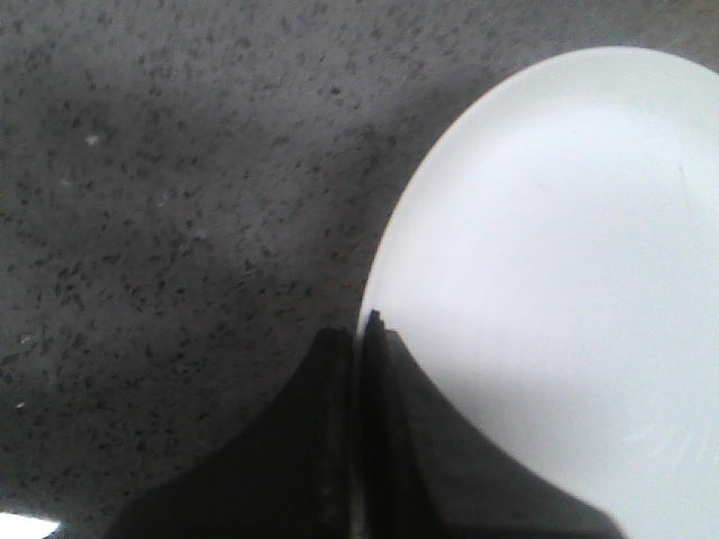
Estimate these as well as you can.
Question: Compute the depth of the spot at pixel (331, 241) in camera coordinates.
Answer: 174 millimeters.

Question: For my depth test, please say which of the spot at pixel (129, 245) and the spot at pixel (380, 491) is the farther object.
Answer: The spot at pixel (129, 245).

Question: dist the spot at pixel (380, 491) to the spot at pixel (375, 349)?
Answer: 33 millimeters.

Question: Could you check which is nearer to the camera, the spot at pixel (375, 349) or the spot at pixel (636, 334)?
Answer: The spot at pixel (375, 349).

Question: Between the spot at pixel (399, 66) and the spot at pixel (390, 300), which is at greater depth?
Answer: The spot at pixel (399, 66).

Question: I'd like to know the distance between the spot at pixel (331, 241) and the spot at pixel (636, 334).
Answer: 105 millimeters.

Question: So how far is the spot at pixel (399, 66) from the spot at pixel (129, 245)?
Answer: 107 millimeters.

